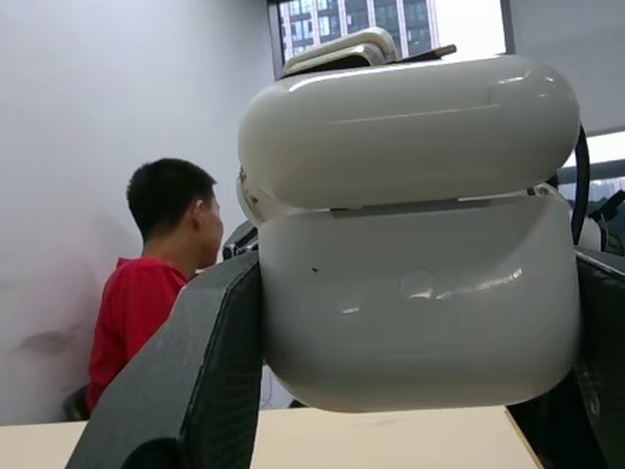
Operator: what's the real distance pixel (x=413, y=187) to pixel (x=441, y=363)
A: 2.6 cm
B: 1.5 cm
Robot: A
Operator: In this photo, does pixel (x=441, y=363) lie less than 6 cm from the point the shot was taken from?
A: Yes
B: No
Robot: B
Operator: Estimate the true distance between pixel (x=574, y=350) and pixel (x=481, y=398).
Robot: 1.6 cm
